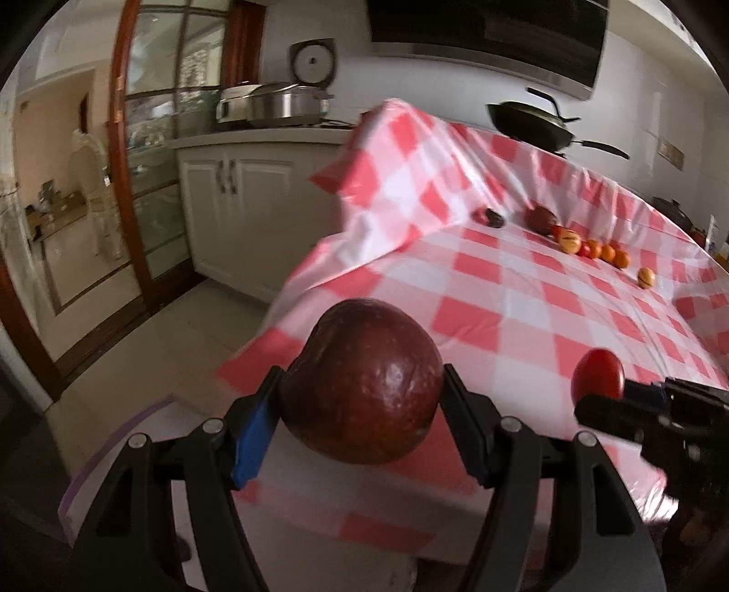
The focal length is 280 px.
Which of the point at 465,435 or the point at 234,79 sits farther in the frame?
the point at 234,79

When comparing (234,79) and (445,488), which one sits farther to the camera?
(234,79)

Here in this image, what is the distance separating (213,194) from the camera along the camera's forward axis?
95.4 cm

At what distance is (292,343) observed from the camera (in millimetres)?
179

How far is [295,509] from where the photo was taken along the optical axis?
0.099 m

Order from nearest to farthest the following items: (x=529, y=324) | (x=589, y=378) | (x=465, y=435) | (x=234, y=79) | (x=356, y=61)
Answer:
1. (x=465, y=435)
2. (x=589, y=378)
3. (x=529, y=324)
4. (x=356, y=61)
5. (x=234, y=79)

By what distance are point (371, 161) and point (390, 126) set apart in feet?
0.188

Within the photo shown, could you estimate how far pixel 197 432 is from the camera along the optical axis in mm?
66

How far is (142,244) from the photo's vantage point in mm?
1056

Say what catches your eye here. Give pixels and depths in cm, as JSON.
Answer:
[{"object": "checked cloth", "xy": [523, 310], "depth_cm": 24.0}, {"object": "dark fruit", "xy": [364, 382], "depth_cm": 8.1}]

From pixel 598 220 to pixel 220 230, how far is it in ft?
4.181

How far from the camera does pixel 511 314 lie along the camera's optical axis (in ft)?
0.766

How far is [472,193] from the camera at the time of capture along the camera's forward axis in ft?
1.412

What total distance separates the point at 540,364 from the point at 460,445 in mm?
146

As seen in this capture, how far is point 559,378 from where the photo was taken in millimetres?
172

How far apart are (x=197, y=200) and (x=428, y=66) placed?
3.745 feet

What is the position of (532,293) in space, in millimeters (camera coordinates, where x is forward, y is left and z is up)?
(269, -186, 6)

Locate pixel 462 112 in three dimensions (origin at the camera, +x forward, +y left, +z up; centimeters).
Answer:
(91.1, -40.1, 76.2)
